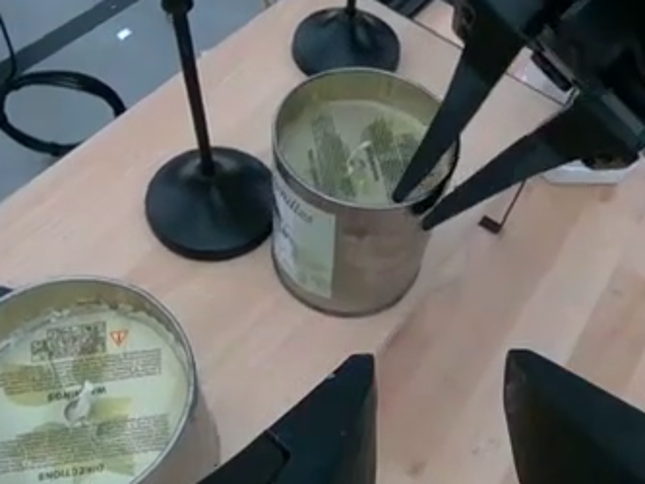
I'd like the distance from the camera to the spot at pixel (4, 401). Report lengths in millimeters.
It's about 206 mm away.
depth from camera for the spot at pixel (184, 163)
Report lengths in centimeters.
That's 33.4 cm.
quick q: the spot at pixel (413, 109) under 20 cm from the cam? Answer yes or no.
No.
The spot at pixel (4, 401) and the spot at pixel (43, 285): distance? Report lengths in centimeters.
Somewhere around 3.9 cm.
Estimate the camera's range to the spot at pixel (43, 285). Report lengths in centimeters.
It's roughly 21.0 cm from the lens.
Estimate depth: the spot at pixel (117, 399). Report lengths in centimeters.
20.8 cm.
